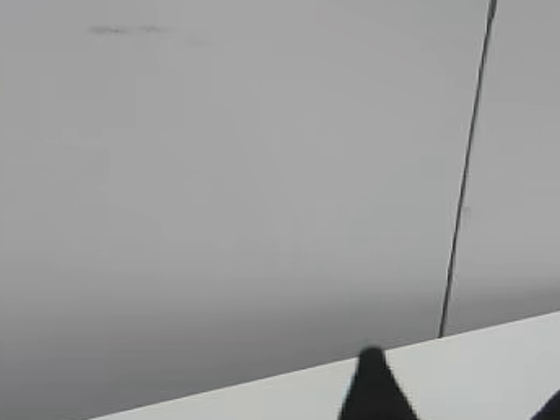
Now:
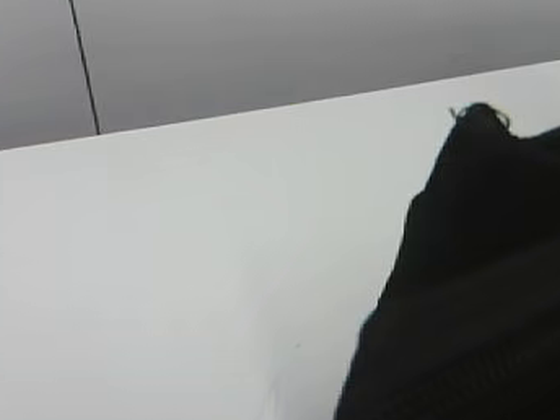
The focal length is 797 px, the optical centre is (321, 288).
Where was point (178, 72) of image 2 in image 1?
[32, 377]
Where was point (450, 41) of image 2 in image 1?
[295, 333]
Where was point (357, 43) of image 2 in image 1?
[208, 339]
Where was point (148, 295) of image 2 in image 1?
out of view
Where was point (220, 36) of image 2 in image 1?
[75, 342]
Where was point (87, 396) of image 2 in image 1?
out of view
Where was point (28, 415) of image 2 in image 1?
out of view
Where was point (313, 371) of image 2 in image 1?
out of view
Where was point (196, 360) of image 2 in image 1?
out of view
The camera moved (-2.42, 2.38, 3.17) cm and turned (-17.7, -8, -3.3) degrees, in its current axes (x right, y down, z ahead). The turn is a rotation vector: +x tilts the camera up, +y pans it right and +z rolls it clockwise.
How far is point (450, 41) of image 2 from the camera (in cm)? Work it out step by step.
In image 1: (295, 333)
Lens distortion: small
With the camera's turn undone = (295, 333) rotated by (17.7, 8, 3.3) degrees = (413, 83)
Disparity in y = 83 − 41 = 42 px
Pixels from centre = 83 − 288 = -205 px
Depth = (focal length × move down − pixels from centre × move ahead) / disparity = (797 × 2.38 − (-205) × 3.17) / 42 = (1896.86 − (-649.85)) / 42 = 2546.71 / 42 = 60.6 cm
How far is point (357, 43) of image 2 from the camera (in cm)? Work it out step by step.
In image 1: (208, 339)
Lens distortion: small
With the camera's turn undone = (208, 339) rotated by (17.7, 8, 3.3) degrees = (324, 86)
Disparity in y = 86 − 43 = 43 px
Pixels from centre = 86 − 288 = -202 px
Depth = (focal length × move down − pixels from centre × move ahead) / disparity = (797 × 2.38 − (-202) × 3.17) / 43 = (1896.86 − (-640.34)) / 43 = 2537.2 / 43 = 59.0 cm
